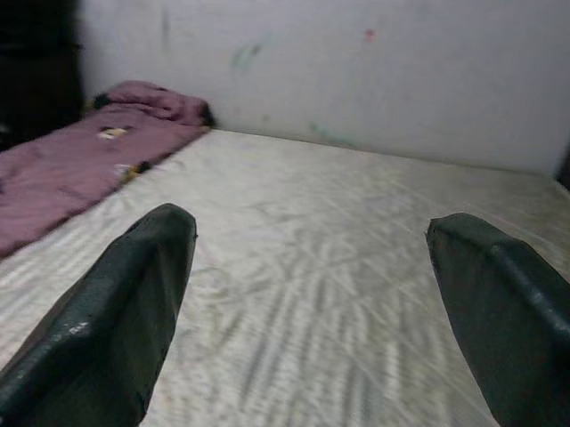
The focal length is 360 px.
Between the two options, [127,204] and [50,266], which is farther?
[127,204]

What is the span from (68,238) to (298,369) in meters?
0.557

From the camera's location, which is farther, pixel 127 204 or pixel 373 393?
pixel 127 204

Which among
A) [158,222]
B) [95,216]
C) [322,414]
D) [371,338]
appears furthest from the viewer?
[95,216]

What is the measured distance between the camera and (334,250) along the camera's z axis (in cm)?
78.8

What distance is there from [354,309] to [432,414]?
7.79 inches

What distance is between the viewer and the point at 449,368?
1.800 ft

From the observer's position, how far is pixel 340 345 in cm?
57.0

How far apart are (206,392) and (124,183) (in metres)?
0.669

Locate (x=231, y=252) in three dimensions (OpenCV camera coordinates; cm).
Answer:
(-11.2, 8.9, 75.6)

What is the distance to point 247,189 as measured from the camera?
39.42 inches

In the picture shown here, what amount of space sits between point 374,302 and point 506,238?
615 millimetres

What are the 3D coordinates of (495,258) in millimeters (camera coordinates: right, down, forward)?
(42, 10, 73)

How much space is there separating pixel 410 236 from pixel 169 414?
62.7 centimetres

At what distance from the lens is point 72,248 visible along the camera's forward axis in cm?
73.3

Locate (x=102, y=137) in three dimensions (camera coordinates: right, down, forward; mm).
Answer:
(-595, -236, 1185)

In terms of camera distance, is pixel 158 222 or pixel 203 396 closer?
pixel 158 222

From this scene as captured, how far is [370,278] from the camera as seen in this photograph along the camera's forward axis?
715mm

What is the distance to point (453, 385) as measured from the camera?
1.717 ft

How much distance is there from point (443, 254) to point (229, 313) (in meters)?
0.557

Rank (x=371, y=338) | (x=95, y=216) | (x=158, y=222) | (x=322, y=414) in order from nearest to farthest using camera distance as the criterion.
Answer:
(x=158, y=222), (x=322, y=414), (x=371, y=338), (x=95, y=216)

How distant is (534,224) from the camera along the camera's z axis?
94.5 cm

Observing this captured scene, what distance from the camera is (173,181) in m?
1.014
